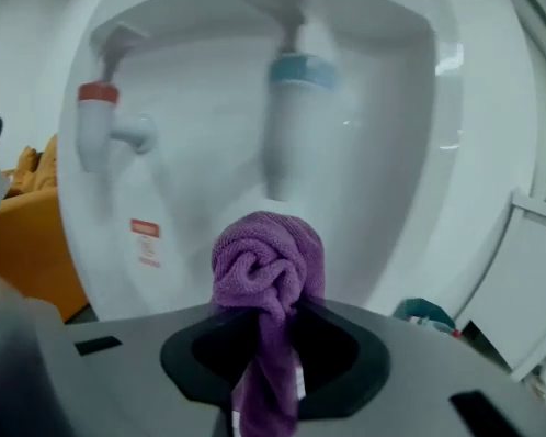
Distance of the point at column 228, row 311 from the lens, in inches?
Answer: Roughly 3.4 inches.
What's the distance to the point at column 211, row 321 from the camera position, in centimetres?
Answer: It's about 7.4 centimetres away.
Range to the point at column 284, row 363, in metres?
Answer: 0.094 metres from the camera.
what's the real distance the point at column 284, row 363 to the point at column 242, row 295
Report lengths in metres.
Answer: It's about 0.061 metres.
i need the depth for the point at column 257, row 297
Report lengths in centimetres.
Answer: Approximately 9.5 centimetres.
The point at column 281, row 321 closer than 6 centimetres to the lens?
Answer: no
